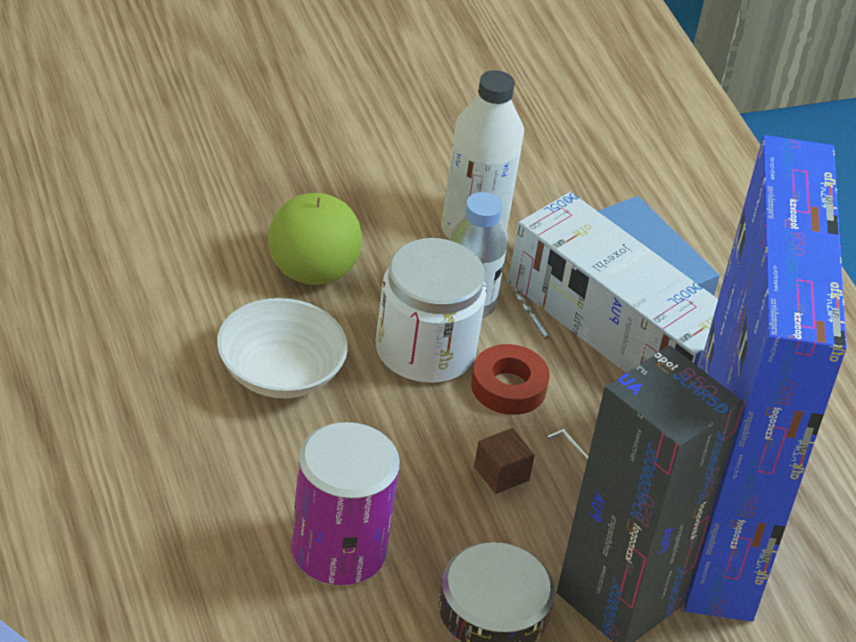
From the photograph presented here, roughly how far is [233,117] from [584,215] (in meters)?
0.37

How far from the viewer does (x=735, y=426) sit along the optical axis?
4.933ft

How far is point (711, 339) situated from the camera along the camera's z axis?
171.5cm

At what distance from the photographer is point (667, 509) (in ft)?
4.93

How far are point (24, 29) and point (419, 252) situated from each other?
0.54 meters

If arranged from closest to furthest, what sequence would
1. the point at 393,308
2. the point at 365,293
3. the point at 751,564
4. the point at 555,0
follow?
the point at 751,564 → the point at 393,308 → the point at 365,293 → the point at 555,0

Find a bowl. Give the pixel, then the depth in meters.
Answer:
(282, 347), 1.796 meters

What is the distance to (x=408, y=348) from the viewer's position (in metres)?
1.76

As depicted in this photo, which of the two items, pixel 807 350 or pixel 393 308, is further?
pixel 393 308

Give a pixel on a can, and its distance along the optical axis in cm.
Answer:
[496, 595], 159.0 cm

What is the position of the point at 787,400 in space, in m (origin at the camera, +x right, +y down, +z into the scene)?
(0.248, 0.055, 1.475)

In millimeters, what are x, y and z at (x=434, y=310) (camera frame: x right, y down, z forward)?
(5, -8, 1729)

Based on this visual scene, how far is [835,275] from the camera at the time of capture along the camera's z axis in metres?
1.49

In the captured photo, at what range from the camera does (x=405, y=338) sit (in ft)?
5.75

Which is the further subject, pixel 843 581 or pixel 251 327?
pixel 251 327

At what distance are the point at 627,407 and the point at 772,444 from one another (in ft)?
0.37

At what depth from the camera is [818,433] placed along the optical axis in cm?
179.5

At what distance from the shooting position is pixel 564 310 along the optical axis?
184.6 cm

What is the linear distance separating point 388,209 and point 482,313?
0.689 feet
